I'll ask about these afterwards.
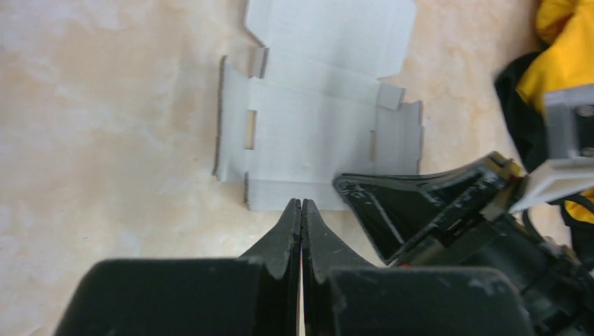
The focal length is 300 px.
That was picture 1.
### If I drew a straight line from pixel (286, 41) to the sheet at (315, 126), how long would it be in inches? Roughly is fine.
Taking depth into account, pixel (286, 41) and the sheet at (315, 126) are 3 inches apart.

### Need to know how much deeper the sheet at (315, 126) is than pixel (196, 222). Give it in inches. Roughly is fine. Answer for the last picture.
Relative to the camera, the sheet at (315, 126) is deeper than pixel (196, 222) by 2 inches.

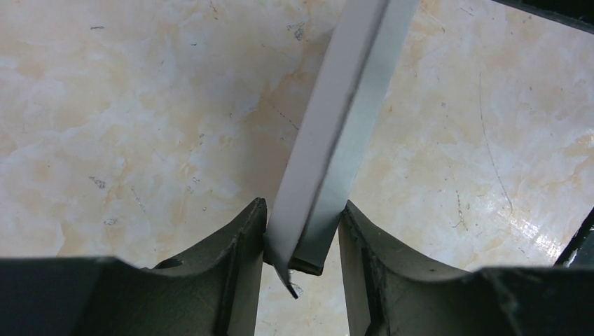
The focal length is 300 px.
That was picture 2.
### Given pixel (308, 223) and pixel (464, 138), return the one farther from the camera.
Of pixel (308, 223) and pixel (464, 138), the one sitting further away is pixel (464, 138).

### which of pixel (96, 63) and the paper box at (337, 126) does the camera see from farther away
Of pixel (96, 63) and the paper box at (337, 126), the one with the larger depth is pixel (96, 63).

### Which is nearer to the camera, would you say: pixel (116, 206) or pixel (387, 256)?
Between pixel (116, 206) and pixel (387, 256), the one that comes first in depth is pixel (387, 256).

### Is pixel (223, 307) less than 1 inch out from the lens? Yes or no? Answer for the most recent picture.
No.

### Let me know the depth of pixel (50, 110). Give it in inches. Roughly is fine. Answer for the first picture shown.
Pixel (50, 110) lies at roughly 7 inches from the camera.

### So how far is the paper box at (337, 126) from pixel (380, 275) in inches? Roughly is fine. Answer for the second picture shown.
The paper box at (337, 126) and pixel (380, 275) are 3 inches apart.

